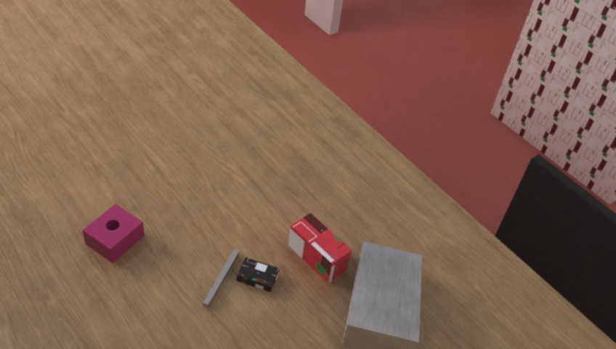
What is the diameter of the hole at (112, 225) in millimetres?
22
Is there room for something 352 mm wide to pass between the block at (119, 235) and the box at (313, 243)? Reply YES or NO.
NO.
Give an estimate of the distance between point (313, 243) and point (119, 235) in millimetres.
315
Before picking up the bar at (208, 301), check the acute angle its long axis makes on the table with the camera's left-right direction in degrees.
69
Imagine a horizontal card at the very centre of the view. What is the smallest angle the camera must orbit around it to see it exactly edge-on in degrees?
46
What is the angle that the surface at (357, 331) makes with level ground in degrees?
69
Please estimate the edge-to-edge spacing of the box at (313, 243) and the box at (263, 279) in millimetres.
51
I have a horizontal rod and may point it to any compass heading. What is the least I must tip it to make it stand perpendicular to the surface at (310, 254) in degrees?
0
